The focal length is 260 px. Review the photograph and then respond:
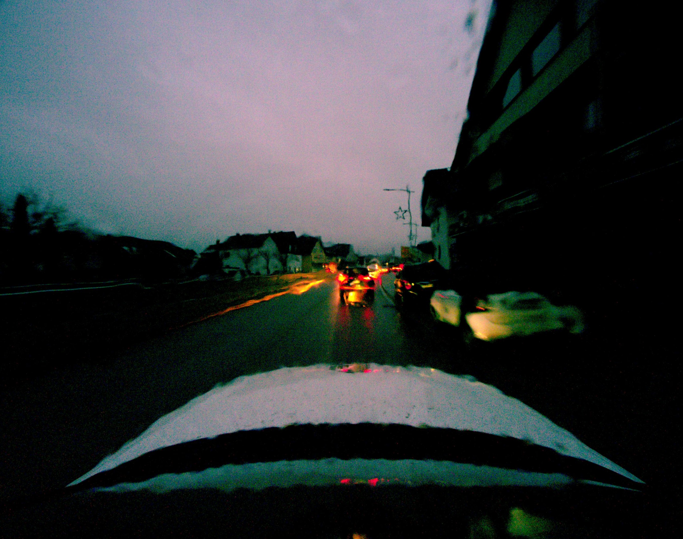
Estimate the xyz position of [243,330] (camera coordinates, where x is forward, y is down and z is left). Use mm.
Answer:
(6506, 1582, 2607)

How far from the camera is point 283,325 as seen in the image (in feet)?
23.1

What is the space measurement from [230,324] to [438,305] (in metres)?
5.66

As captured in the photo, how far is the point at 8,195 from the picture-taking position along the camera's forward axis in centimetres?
1994

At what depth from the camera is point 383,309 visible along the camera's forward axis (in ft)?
31.2

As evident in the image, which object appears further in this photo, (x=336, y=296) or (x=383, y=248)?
(x=383, y=248)

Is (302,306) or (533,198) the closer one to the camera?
(533,198)

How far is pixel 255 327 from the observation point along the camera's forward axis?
22.7 feet

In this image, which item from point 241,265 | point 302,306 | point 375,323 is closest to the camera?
point 375,323

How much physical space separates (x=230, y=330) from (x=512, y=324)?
6072 millimetres

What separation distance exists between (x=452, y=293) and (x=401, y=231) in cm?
3130

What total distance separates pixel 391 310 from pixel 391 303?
1.92 meters

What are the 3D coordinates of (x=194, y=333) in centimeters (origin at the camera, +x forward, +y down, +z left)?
(618, 157, 367)

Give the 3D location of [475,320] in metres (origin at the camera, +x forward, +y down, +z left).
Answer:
(4.16, 0.84, -2.10)

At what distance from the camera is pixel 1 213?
18.4 metres

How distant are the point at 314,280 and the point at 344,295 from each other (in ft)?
50.6

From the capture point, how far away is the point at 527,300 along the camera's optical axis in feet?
13.3

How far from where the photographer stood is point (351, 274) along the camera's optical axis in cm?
1282

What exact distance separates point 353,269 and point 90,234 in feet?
52.7

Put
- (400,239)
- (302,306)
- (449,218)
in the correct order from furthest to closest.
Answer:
(400,239), (449,218), (302,306)

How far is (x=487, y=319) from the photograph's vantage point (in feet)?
13.5

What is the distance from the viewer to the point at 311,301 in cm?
1202

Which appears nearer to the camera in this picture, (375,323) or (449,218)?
(375,323)
